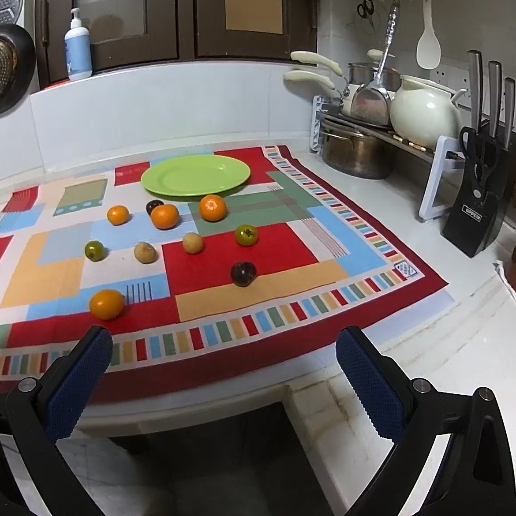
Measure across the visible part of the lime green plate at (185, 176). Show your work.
True span ≈ 22.3 cm
Edge pixels: (140, 180), (250, 170)
Span in the image = sqrt((250 - 140)^2 + (180 - 170)^2) = 110 px
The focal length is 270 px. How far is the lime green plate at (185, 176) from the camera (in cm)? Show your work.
Depth = focal length * true span / span in the image = 270 * 22.3 / 110 = 54.7 cm
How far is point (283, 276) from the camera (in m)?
0.315
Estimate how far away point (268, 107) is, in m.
0.631
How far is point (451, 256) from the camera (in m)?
0.332
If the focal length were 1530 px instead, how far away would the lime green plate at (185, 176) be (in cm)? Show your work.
Depth = focal length * true span / span in the image = 1530 * 22.3 / 110 = 310.2 cm
